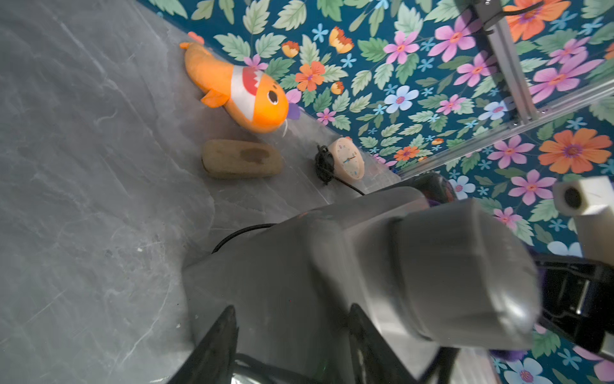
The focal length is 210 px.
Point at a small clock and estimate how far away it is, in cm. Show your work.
Position in the image: (346, 154)
Opposite edges: (342, 137), (352, 181)
Size in pixels = √((352 − 342)² + (181 − 137)²) = 45 px
Physical size ≈ 12.4 cm
Distance from the camera = focal length × physical size / size in pixels = 210 × 12.4 / 45 = 57.9 cm
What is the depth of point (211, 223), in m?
0.344
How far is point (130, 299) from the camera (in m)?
0.255
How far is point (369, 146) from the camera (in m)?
0.788
